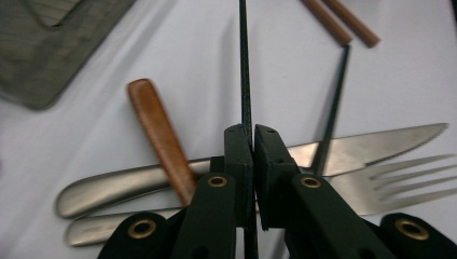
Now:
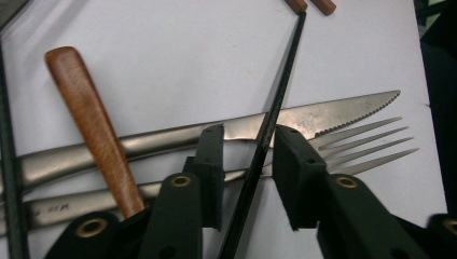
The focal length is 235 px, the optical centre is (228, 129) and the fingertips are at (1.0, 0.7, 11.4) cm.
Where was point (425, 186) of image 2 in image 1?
out of view
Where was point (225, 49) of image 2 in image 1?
[276, 79]
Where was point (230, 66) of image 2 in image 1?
[281, 96]
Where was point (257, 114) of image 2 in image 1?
[308, 143]
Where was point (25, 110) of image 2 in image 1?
[105, 132]
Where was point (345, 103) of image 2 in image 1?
[392, 134]
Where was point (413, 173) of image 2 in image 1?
out of view
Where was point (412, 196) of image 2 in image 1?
out of view
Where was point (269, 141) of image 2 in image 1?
[322, 170]
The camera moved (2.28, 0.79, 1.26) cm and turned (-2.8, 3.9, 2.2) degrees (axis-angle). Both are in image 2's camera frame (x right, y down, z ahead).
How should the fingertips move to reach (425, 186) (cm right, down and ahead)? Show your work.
In image 1: out of view, so can't triangulate
Depth: about 12.5 cm
Right of the camera = (x - centre x) * depth / focal length = (425 - 228) * 12.5 / 235 = 10.5 cm
Down from the camera = (y - centre y) * depth / focal length = (186 - 129) * 12.5 / 235 = 3.0 cm
From the fingertips = (right, down, depth) - fingertips = (10.5, 3.0, 12.5) - (1.0, 0.7, 11.4) = (9.5, 2.3, 1.1) cm
If I closed now, would that point be between the fingertips? no
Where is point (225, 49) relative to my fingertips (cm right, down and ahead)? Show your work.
In image 1: (276, 79)
Lens distortion: small
Without the rotation = (276, 79) rotated by (2.8, -3.9, -2.2) degrees = (258, 66)
Disparity in x = 258 - 225 = 33 px
Pixels from centre = 258 - 228 = 30 px
Depth = (focal length * move right - pixels from centre * move ahead) / disparity = (235 * 2.28 - 30 * 1.26) / 33 = (535.8 - 37.8) / 33 = 498 / 33 = 15.1 cm
Right of the camera = (x - centre x) * depth / focal length = (225 - 228) * 15.1 / 235 = -0.2 cm
Down from the camera = (y - centre y) * depth / focal length = (49 - 129) * 15.1 / 235 = -5.1 cm
From the fingertips = (right, down, depth) - fingertips = (-0.2, -5.1, 15.1) - (1.0, 0.7, 11.4) = (-1.2, -5.8, 3.7) cm
If I closed now, would that point be between the fingertips? no
